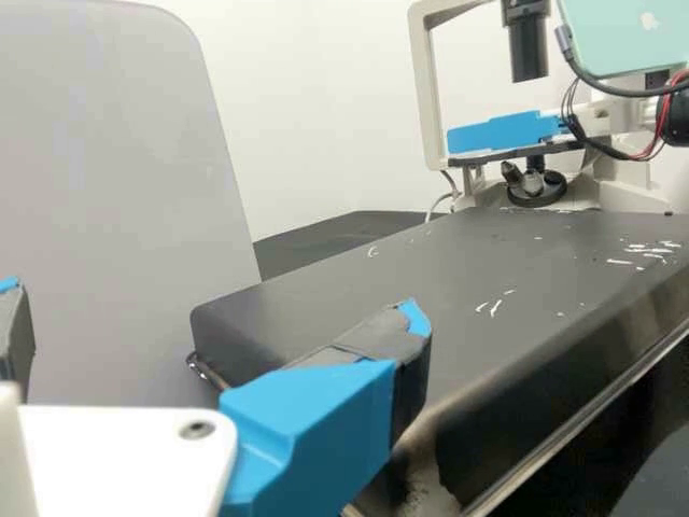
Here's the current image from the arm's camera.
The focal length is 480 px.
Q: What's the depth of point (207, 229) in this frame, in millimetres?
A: Its depth is about 395 millimetres.
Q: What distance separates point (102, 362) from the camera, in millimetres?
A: It's roughly 348 millimetres from the lens.
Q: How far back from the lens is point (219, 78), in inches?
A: 39.4 inches, roughly.
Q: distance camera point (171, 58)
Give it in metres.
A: About 0.370 metres.
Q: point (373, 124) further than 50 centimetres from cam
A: yep
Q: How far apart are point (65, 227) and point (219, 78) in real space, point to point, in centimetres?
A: About 76.2 centimetres apart.
